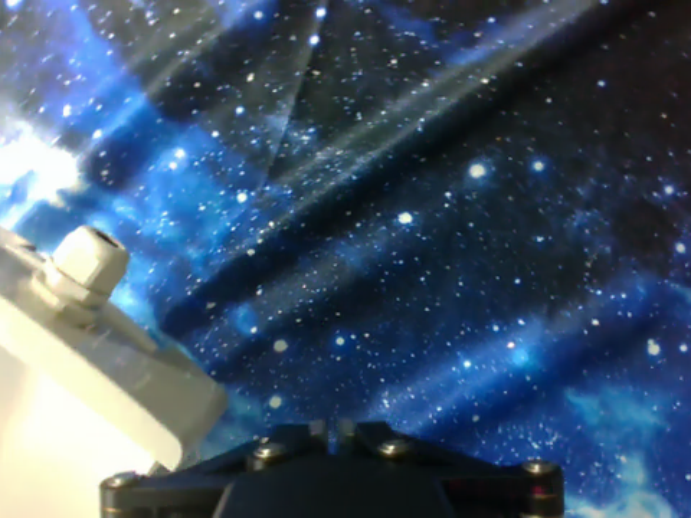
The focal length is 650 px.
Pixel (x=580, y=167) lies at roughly 42 centimeters from the camera.
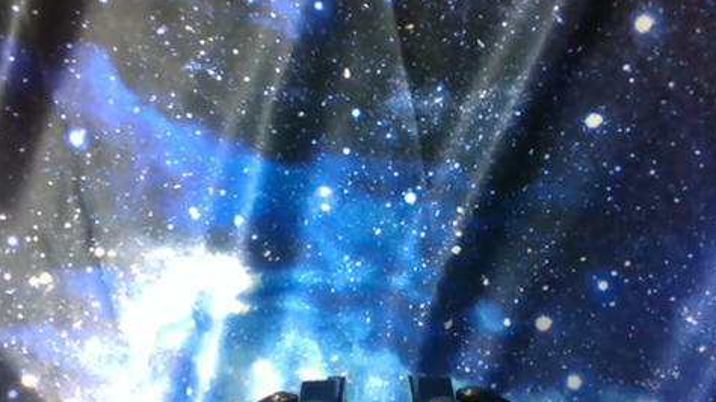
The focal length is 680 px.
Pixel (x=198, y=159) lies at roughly 40 centimeters from the camera.
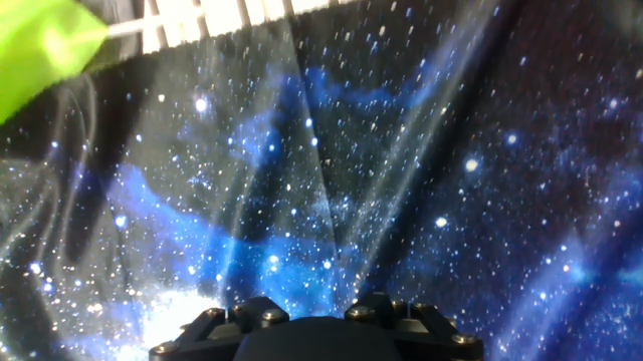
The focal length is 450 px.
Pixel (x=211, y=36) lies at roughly 39 centimeters from the camera.
